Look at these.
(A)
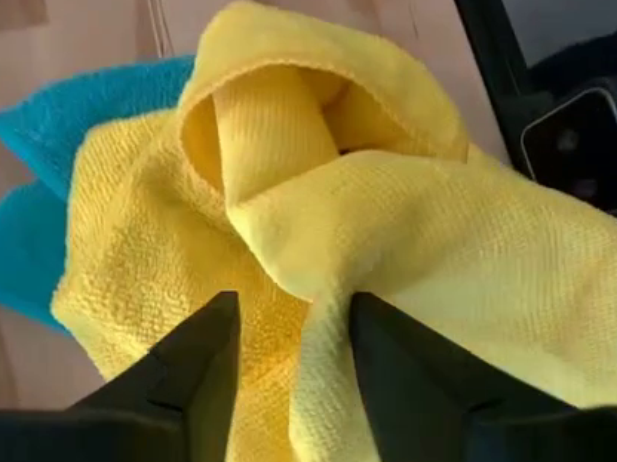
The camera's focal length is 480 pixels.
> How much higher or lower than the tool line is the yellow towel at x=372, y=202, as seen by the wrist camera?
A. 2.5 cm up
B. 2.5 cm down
A
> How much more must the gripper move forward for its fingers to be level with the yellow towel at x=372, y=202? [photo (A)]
0.7 cm
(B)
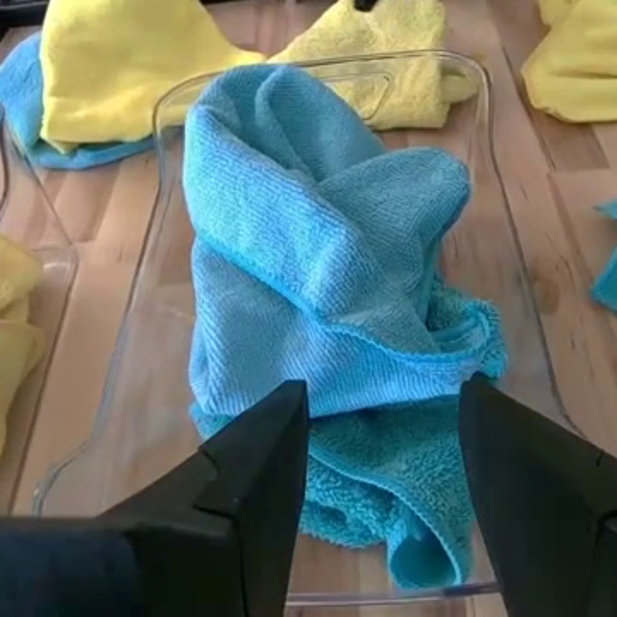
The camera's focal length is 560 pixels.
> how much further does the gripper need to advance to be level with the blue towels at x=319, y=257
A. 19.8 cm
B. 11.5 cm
B
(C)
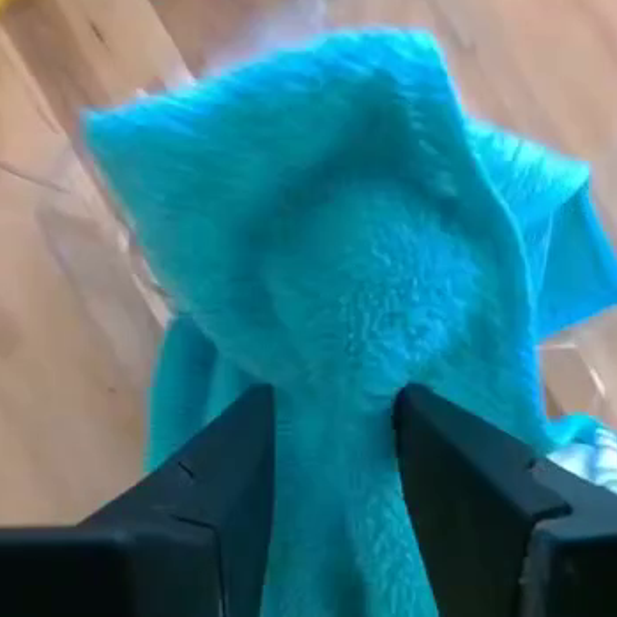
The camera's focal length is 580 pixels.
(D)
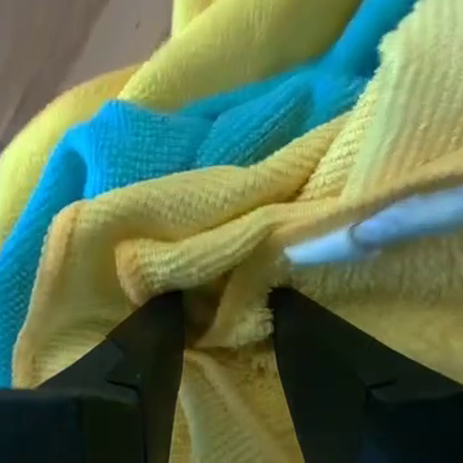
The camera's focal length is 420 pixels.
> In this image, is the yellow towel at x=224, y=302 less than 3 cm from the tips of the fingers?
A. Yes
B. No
A
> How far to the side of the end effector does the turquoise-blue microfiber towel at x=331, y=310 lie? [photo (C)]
0.2 cm left
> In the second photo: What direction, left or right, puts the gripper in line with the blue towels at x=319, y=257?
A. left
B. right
A
